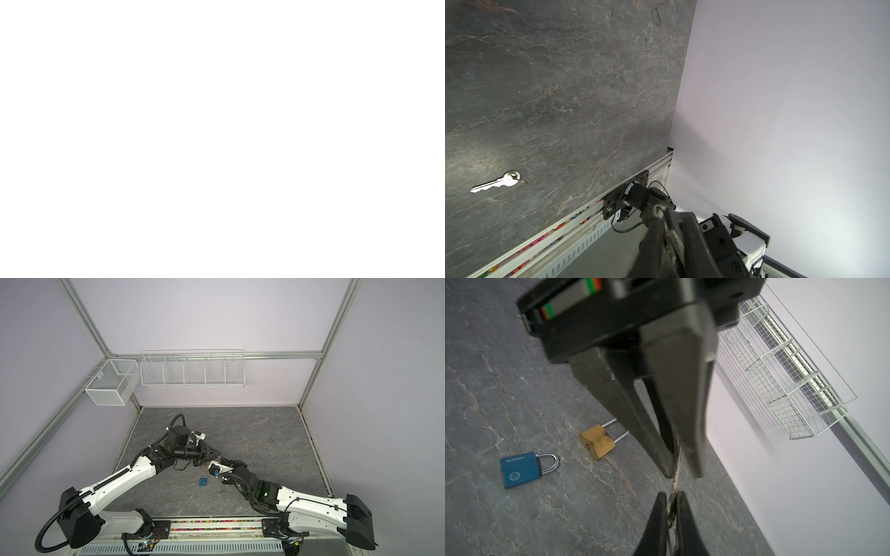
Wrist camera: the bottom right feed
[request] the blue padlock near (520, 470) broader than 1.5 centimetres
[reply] Yes
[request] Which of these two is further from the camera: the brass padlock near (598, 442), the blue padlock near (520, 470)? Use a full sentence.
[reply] Checking the brass padlock near (598, 442) against the blue padlock near (520, 470), the farther from the camera turns out to be the brass padlock.
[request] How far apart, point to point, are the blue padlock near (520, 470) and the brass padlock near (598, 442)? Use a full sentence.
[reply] The estimated distance from the brass padlock near (598, 442) to the blue padlock near (520, 470) is 11.4 centimetres.
